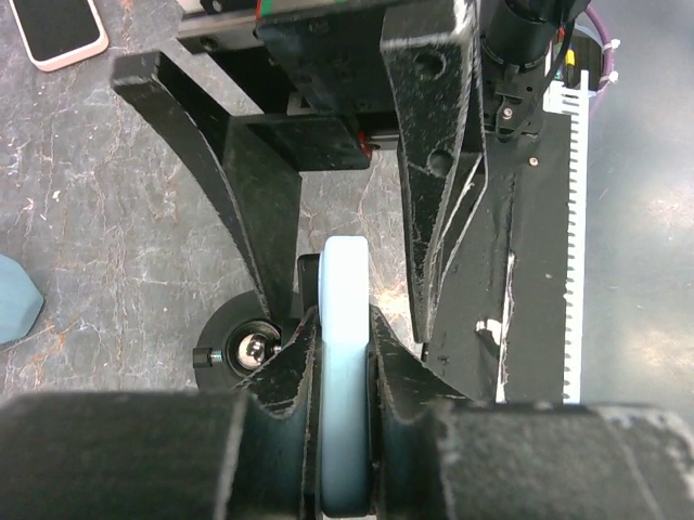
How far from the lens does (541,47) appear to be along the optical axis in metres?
0.393

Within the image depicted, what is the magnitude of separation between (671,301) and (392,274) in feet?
0.799

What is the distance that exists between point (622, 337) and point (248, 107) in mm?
400

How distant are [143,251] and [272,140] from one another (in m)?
0.244

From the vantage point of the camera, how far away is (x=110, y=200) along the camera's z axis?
0.386m

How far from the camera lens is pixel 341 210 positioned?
0.387m

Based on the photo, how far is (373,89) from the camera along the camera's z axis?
0.459 feet

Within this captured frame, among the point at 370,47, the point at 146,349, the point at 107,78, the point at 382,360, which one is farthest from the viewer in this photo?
the point at 107,78

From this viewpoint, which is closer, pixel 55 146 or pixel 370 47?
pixel 370 47

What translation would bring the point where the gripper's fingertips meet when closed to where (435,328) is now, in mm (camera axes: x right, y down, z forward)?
(70, 38, 206)

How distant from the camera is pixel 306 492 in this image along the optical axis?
0.073 metres

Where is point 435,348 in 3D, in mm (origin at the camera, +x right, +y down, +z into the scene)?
(68, 72, 351)

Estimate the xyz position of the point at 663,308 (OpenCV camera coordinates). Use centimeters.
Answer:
(26.7, 4.1, 36.2)

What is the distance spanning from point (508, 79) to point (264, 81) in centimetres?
32.8

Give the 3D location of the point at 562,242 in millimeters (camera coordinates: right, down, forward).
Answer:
(187, -17, 378)

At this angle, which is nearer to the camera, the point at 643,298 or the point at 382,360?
the point at 382,360

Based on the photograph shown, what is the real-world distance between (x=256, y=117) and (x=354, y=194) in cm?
22.1

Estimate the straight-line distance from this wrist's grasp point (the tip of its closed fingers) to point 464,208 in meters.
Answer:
0.075

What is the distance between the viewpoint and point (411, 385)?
8.0 centimetres

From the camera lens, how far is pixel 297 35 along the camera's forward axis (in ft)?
0.385

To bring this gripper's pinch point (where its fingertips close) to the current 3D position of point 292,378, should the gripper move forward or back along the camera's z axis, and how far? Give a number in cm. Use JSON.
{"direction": "back", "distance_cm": 6.5}

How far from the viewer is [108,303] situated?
35.8 cm

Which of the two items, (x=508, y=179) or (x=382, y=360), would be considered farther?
(x=508, y=179)

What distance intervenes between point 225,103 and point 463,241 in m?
0.267

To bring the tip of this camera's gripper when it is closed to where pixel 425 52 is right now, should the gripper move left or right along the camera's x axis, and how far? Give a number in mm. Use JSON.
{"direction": "right", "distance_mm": 19}

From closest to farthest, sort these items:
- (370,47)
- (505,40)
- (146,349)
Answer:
(370,47) → (146,349) → (505,40)

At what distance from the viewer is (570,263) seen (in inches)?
14.65
